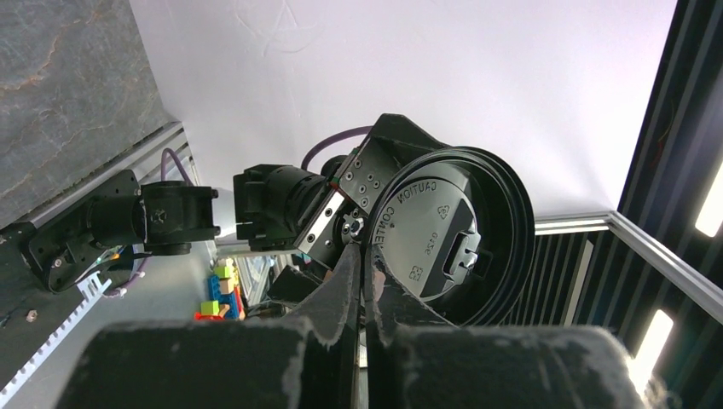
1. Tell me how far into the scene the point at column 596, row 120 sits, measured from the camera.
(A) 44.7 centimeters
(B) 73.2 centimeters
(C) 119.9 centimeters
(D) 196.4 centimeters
(B) 73.2 centimeters
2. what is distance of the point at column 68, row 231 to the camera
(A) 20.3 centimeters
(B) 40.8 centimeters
(B) 40.8 centimeters
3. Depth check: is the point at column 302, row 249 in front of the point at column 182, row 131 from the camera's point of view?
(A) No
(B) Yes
(B) Yes
